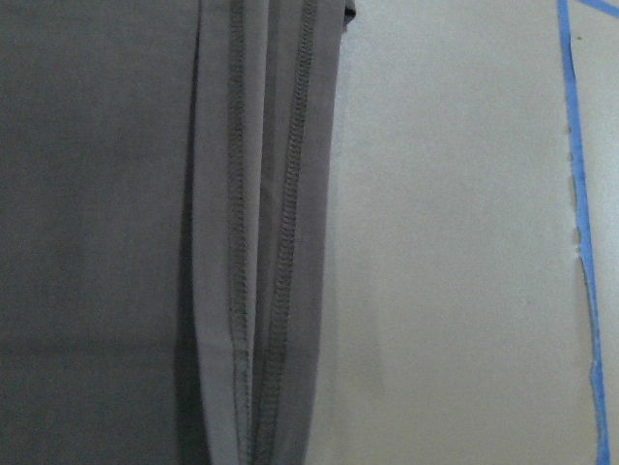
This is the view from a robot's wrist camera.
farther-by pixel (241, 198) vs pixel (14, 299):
0.037 metres
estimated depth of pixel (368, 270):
0.206 metres
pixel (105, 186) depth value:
0.174 metres
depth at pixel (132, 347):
0.163 metres
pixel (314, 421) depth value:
0.182 metres
